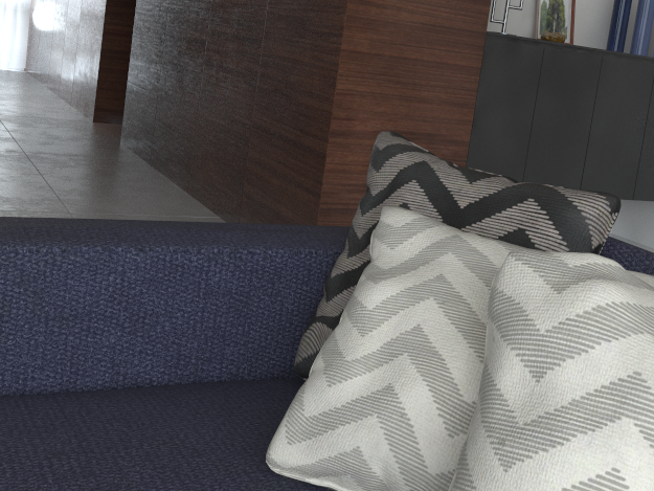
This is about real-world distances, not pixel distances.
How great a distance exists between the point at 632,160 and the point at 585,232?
2552 millimetres

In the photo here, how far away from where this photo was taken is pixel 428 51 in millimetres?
3076

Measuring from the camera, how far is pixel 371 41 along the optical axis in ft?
9.77

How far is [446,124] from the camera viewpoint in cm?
318

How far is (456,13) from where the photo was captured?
121 inches

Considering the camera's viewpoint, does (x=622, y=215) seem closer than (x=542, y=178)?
No

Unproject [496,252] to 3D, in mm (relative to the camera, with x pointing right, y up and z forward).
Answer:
(215, -9, 1171)

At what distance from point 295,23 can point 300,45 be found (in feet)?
0.34

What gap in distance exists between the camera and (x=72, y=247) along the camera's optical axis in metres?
1.30

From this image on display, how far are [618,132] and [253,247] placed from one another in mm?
2537

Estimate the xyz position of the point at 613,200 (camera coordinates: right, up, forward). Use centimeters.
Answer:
(40, 6, 128)

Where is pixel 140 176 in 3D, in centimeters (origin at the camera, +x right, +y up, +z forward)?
(-91, 34, 460)

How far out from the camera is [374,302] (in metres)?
1.15

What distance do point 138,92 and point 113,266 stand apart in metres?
4.07

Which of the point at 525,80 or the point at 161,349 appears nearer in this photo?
the point at 161,349

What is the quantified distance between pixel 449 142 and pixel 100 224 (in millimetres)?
1988

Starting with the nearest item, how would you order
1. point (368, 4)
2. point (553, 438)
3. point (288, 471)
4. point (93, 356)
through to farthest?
point (553, 438)
point (288, 471)
point (93, 356)
point (368, 4)

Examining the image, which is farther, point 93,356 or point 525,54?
point 525,54

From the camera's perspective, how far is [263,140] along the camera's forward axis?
3.52 m

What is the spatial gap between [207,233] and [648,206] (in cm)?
305

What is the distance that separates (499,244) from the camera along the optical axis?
1187 millimetres

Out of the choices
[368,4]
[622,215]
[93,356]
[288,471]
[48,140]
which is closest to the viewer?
[288,471]

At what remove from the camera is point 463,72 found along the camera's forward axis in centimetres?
316
